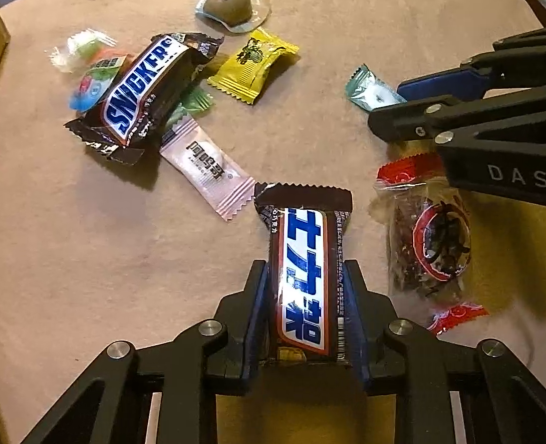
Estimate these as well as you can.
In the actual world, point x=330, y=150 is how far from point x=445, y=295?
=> Approx. 3 in.
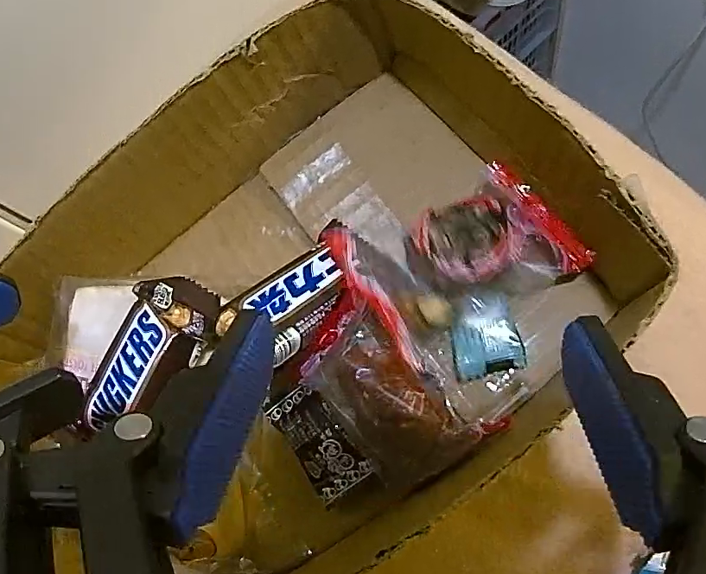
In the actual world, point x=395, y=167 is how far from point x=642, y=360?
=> Approx. 5 in.
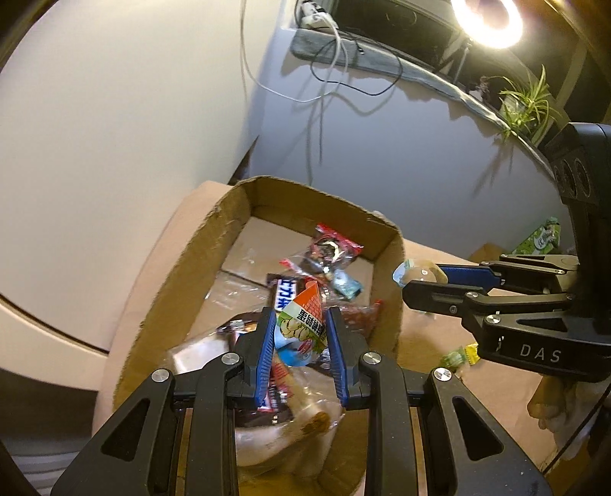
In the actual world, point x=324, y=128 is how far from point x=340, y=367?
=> Approx. 24 in.
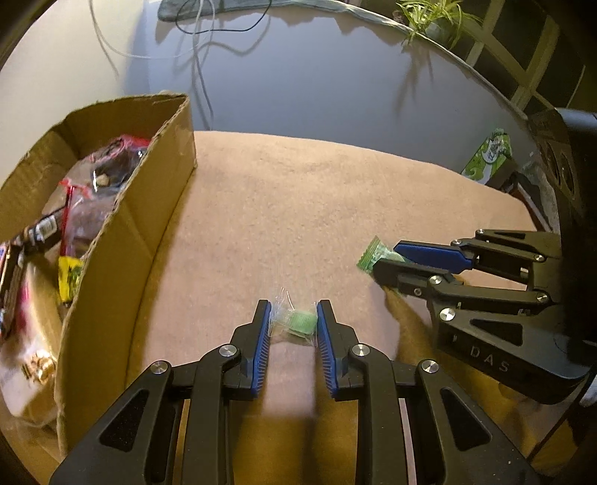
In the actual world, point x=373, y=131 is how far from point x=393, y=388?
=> Approx. 28 in.
